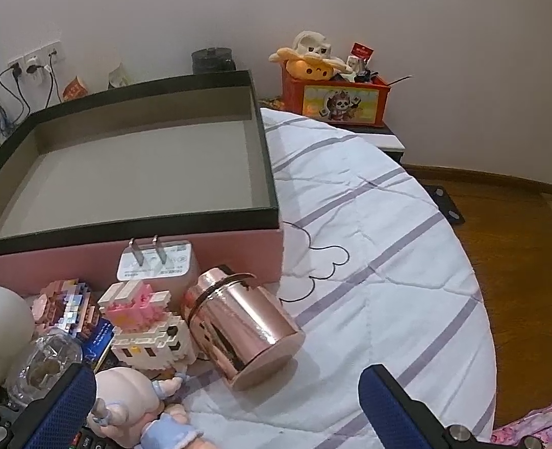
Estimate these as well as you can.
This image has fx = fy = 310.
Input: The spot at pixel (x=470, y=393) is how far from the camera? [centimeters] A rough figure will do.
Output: The camera is 14 centimeters from the spot at pixel (x=470, y=393).
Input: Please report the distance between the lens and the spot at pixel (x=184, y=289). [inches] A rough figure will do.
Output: Approximately 6 inches.
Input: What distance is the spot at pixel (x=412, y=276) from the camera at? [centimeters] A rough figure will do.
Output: 20 centimeters from the camera.
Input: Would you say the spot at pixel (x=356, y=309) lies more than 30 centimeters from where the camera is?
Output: no
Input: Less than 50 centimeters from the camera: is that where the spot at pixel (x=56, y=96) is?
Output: no
